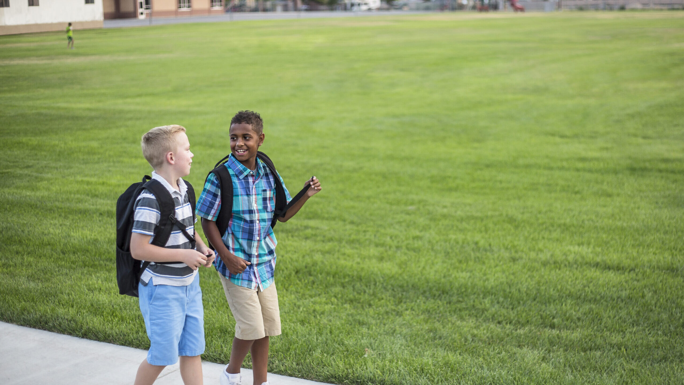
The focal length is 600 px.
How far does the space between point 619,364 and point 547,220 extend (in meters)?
3.68

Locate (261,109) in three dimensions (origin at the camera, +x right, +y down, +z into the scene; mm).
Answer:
(-2127, -2183, 15953)

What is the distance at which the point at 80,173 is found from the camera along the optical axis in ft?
29.6

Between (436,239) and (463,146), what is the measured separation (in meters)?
5.95

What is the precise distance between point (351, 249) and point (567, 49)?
23293 millimetres

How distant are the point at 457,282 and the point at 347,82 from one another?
15.8m

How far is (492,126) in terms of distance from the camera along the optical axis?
565 inches

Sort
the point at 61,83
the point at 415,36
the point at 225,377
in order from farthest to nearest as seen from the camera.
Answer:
the point at 415,36
the point at 61,83
the point at 225,377

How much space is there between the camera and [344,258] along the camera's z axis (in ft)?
20.0

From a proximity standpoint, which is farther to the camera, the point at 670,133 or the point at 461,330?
the point at 670,133

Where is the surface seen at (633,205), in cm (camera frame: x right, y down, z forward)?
(399, 18, 826)

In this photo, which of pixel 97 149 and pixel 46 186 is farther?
pixel 97 149

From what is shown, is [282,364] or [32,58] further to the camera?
[32,58]

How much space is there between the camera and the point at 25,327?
4387mm

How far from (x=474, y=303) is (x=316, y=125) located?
971 centimetres

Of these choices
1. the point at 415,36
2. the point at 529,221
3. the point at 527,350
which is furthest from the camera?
the point at 415,36

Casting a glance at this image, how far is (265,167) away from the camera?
3355 millimetres

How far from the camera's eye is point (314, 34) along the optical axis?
3391 centimetres

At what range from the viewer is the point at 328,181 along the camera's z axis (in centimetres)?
947

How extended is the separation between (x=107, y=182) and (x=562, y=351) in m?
6.67

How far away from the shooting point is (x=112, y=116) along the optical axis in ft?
43.5

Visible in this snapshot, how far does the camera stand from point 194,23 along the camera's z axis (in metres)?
32.0

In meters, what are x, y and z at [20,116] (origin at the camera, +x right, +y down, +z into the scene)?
(-5.21, -1.23, 9.79)
